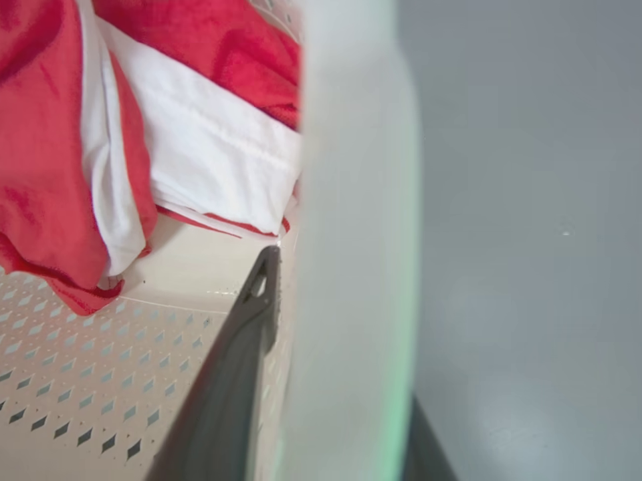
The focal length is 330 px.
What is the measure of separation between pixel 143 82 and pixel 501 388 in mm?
282

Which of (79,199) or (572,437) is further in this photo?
(572,437)

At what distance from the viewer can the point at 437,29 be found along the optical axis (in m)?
0.17

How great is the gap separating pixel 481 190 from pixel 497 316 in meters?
0.08

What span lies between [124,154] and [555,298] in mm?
263

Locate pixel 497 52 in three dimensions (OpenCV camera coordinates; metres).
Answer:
(0.089, -0.096, 0.171)

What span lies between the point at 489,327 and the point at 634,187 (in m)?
0.11

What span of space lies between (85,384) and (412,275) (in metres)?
0.20

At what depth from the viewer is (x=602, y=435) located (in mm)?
232

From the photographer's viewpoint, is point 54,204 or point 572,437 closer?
point 54,204

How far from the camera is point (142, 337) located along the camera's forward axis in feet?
0.68

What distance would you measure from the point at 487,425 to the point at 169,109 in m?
0.28

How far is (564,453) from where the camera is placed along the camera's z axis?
0.23m

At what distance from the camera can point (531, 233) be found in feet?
0.65

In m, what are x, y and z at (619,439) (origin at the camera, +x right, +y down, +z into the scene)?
(0.206, 0.138, 0.232)

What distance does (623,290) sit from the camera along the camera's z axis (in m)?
0.20

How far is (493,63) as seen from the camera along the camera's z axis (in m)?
0.17

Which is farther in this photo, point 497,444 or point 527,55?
point 497,444

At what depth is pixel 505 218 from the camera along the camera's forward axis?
19.8 centimetres

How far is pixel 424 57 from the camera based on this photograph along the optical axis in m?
0.18

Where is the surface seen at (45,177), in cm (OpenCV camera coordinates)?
(-14.7, -3.4, 16.2)
